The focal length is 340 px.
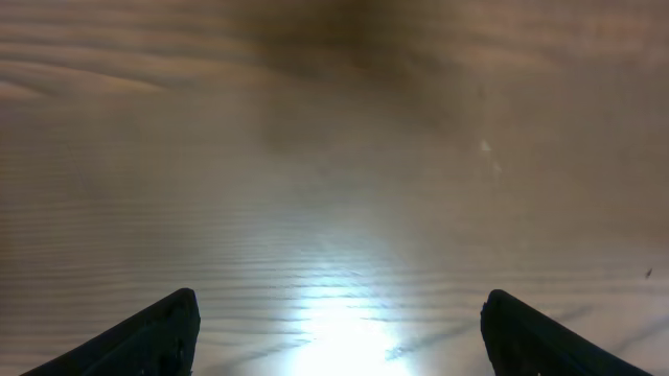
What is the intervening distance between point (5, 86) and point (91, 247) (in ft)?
0.38

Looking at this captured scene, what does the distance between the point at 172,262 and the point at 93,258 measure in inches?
2.11

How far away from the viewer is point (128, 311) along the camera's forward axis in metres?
0.23

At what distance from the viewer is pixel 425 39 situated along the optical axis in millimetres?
226

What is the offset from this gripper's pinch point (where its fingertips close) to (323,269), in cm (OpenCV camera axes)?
(-0.9, 2.3, 14.3)

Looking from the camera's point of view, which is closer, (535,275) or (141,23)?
(141,23)

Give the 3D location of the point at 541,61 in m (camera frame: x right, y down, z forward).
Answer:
(0.141, -0.088, 0.231)

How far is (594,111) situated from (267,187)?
0.23m

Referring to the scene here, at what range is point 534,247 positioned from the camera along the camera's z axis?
0.24m

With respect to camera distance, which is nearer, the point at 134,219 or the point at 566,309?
the point at 134,219

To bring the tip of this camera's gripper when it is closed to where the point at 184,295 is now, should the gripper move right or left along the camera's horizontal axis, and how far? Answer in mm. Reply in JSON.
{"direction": "left", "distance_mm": 40}

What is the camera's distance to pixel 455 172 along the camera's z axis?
0.774 feet

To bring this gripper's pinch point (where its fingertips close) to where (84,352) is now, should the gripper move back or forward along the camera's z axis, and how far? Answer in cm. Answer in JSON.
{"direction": "back", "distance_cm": 3.4}

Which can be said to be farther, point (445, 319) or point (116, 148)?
point (445, 319)

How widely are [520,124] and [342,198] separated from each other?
0.13m

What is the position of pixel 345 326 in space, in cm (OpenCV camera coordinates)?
(0.6, 9.9, 24.3)

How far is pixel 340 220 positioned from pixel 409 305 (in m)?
0.08

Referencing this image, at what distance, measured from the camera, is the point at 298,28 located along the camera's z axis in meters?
0.22

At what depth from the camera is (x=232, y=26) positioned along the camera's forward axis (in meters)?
0.22

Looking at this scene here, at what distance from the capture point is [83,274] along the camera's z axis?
9.06 inches

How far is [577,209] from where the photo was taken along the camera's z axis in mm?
243

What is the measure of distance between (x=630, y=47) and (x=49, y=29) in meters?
0.39

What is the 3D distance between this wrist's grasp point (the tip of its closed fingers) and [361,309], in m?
0.16

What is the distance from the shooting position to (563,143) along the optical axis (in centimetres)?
23.8

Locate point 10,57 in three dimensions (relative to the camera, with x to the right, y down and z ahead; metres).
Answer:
(-0.208, -0.083, 0.214)
